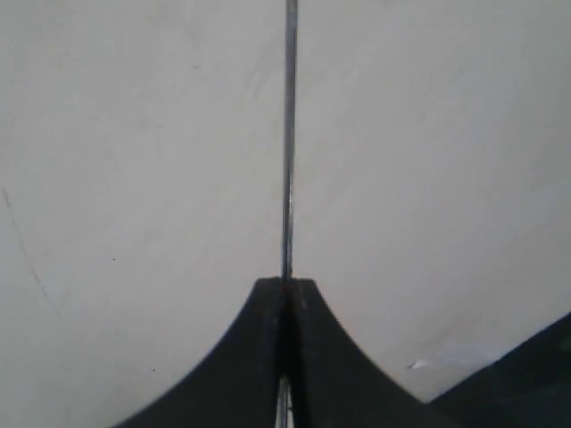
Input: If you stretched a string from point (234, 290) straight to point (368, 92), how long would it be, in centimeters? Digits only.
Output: 15.5
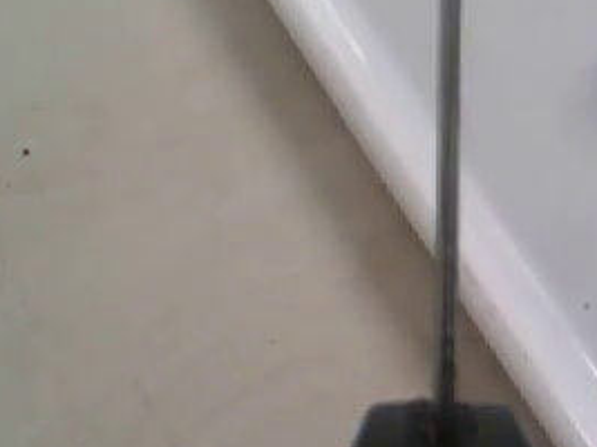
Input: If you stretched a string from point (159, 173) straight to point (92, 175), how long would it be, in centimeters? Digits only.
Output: 1.7
